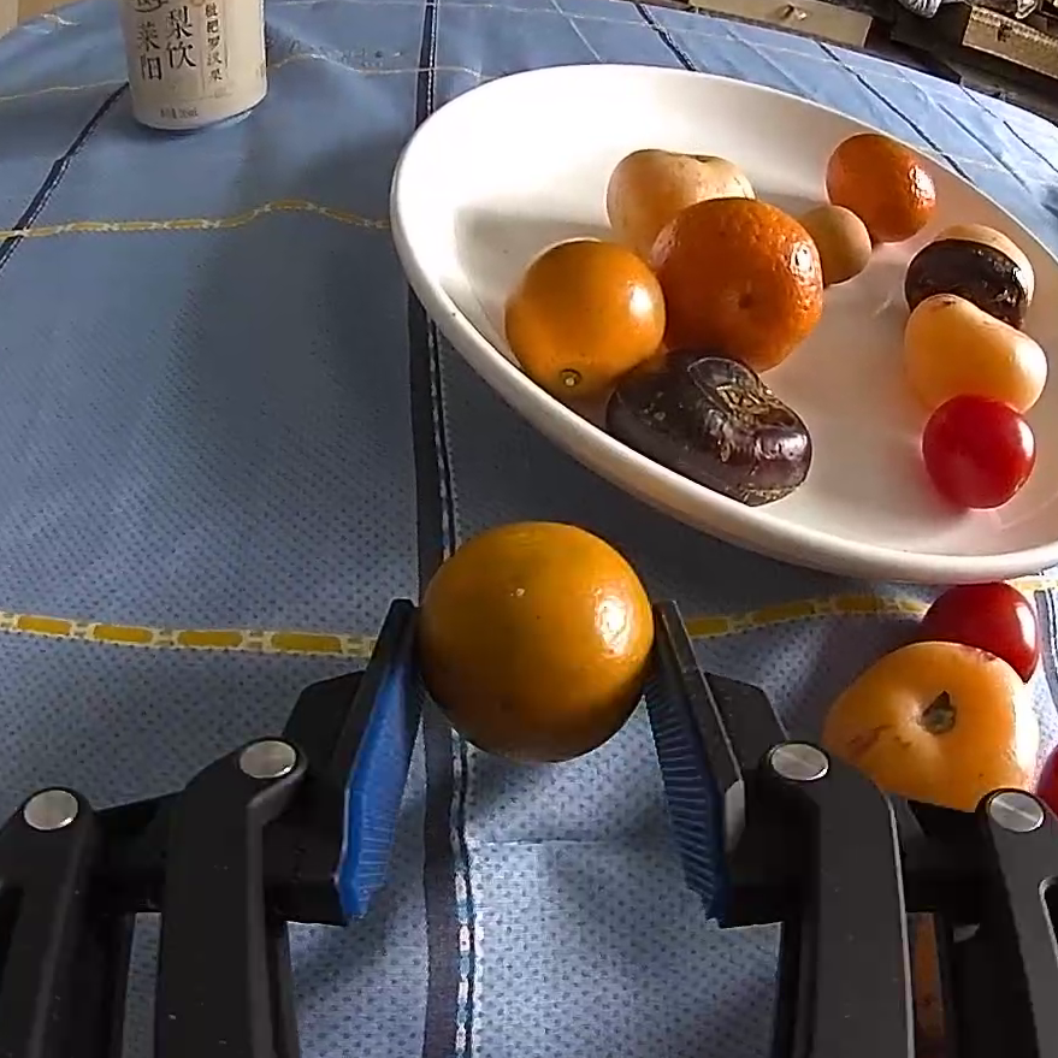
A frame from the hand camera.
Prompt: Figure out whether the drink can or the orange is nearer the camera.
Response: The orange

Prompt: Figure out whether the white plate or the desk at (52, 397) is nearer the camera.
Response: The desk

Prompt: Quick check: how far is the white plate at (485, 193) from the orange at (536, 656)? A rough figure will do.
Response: Approximately 18cm

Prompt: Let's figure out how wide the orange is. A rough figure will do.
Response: Approximately 4cm

